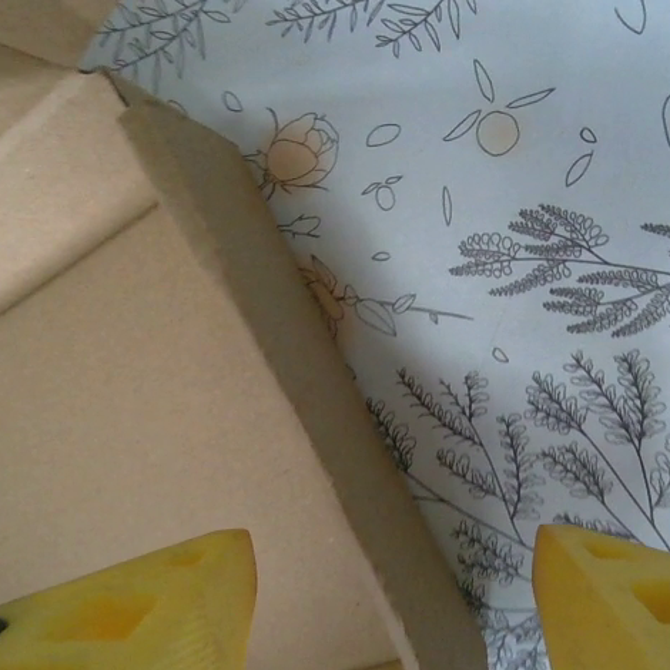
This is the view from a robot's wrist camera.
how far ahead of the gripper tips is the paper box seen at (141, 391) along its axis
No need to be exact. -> 7 cm forward.
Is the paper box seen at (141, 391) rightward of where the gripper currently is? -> No
